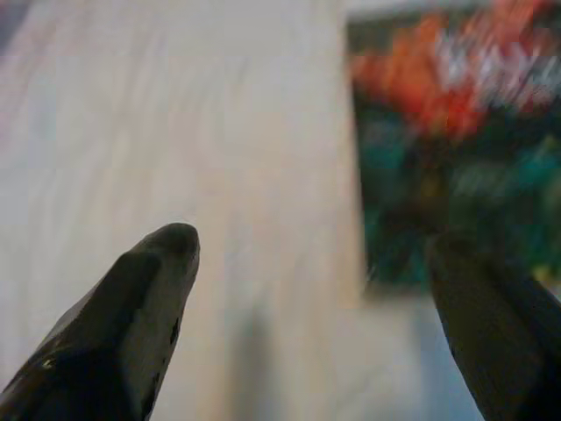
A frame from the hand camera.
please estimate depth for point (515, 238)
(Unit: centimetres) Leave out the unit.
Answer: 16.7
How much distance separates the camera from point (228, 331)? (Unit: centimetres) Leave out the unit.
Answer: 16.7
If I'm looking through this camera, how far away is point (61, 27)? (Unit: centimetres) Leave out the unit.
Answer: 38.0
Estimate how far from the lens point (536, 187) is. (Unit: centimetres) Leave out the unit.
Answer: 18.0
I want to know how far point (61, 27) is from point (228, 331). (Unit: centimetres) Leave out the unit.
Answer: 39.5
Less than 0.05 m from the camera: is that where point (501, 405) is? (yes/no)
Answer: No
